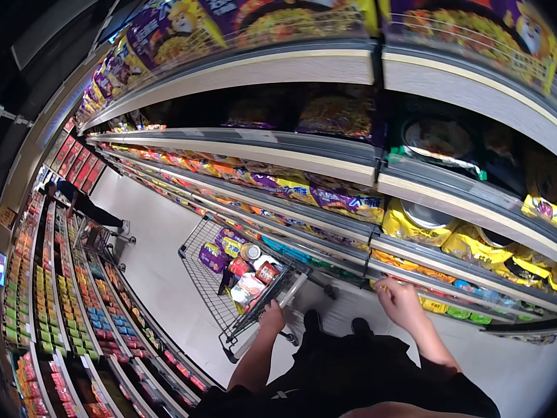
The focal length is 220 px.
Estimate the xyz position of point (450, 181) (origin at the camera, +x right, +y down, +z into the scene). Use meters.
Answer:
(0.271, -0.045, 0.256)

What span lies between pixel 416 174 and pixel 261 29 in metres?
0.30

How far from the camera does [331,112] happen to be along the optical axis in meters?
0.33

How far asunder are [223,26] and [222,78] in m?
0.08

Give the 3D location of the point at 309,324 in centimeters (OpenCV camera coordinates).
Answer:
(23.0, 84.0, 139.1)

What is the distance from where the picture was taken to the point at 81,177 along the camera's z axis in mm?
3167

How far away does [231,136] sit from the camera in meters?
0.46

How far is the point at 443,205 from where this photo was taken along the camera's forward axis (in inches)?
10.19

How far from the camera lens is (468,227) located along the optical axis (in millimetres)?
344

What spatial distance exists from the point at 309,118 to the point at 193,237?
1153 millimetres

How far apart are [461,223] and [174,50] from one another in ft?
2.21

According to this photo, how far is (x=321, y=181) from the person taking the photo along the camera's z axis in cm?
50.6

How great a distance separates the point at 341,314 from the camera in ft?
4.46

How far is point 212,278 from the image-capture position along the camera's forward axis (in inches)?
50.64

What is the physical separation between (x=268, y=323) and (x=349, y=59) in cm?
69.2

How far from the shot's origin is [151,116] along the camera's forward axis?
0.65 meters

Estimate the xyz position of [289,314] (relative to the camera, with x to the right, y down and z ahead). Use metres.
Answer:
(0.086, 0.804, 1.503)

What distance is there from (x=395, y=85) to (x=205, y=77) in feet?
0.87
